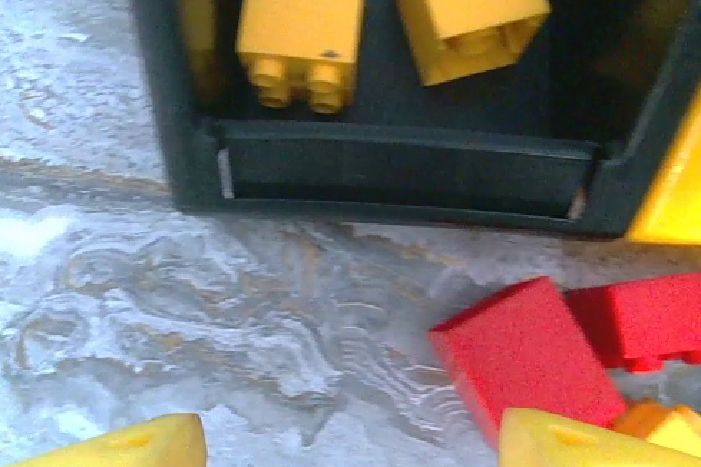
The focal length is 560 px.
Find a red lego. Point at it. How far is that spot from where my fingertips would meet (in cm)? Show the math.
Where the fingertips would meet: at (348, 443), depth ≈ 9.3 cm
Red lego: at (693, 317), depth ≈ 14.3 cm
Forward = object depth - fingertip depth = 14.3 - 9.3 = 5.0 cm
Right of the fingertips ≈ 8.9 cm
Down from the fingertips ≈ -1.3 cm
Straight-line distance = √(forward² + right² + down²) = √(5.0² + 8.9² + (-1.3)²) = 10.3 cm
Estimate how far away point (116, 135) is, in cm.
18.3
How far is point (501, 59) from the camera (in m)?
0.18
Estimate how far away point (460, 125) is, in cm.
18.2
